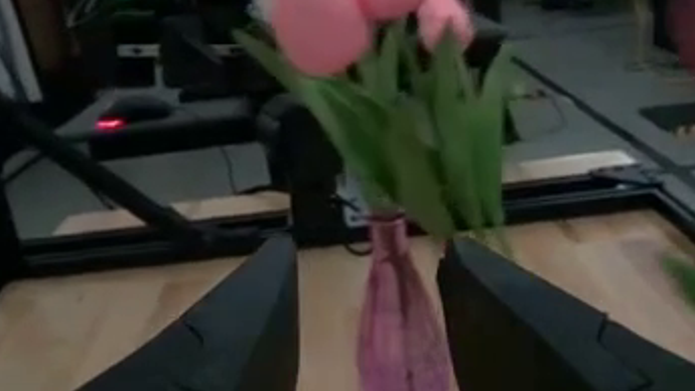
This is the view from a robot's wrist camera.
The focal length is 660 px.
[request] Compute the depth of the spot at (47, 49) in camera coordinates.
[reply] About 400.8cm.
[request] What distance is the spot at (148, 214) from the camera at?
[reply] About 70.4cm.
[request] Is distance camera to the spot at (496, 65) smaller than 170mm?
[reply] No.
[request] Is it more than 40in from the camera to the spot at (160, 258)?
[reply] No.
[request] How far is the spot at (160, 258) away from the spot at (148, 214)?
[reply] About 5.3cm.
